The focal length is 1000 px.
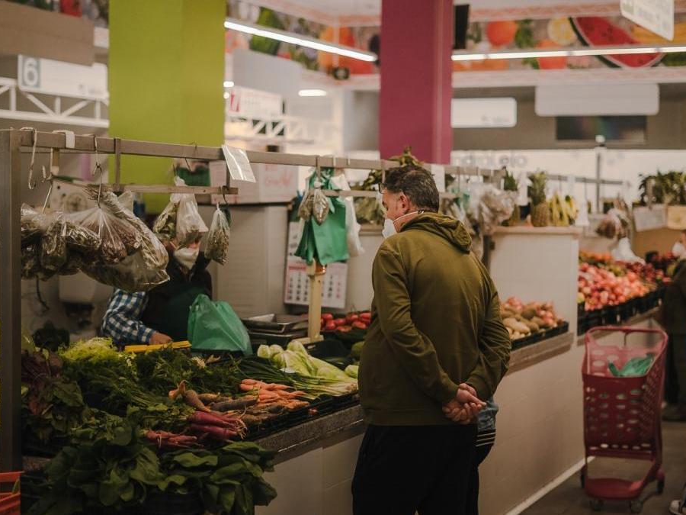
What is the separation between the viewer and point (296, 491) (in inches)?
157

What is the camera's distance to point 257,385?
169 inches

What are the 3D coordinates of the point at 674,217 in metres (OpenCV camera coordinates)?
(3.74, -0.45, 11.16)

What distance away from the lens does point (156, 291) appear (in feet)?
18.8

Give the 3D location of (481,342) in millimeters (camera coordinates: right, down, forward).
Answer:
(537, 332, 3870)

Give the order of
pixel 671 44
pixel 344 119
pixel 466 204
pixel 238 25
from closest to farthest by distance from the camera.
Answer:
pixel 466 204 < pixel 238 25 < pixel 671 44 < pixel 344 119

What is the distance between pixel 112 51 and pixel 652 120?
12.1 m

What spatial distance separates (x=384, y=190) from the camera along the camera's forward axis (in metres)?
3.84

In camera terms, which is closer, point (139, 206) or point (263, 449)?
point (263, 449)

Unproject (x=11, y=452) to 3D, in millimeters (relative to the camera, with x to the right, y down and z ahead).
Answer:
(-1115, 656, 3391)

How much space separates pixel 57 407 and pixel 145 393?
481mm

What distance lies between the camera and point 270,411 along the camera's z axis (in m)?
3.91

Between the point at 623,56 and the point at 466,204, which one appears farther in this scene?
the point at 623,56

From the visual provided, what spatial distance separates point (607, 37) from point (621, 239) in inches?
236

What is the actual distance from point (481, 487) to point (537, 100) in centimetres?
1283

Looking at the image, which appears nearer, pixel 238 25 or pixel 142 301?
pixel 142 301

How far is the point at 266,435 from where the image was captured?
3.80m

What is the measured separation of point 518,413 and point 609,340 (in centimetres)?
238

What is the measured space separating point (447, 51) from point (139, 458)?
20.6 feet

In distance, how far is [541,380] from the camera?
6535 mm

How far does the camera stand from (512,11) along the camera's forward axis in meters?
16.4

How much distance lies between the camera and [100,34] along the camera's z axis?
41.6ft

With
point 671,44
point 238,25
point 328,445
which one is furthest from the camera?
point 671,44
